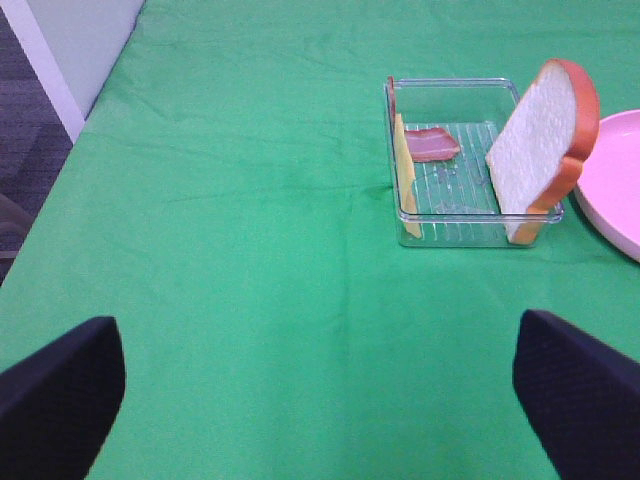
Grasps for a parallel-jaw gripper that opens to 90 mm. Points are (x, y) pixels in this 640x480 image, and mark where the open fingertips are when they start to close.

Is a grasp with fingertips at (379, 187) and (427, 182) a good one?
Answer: Yes

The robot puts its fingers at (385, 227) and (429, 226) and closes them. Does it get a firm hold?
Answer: No

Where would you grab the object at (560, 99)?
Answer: [[383, 182], [425, 181]]

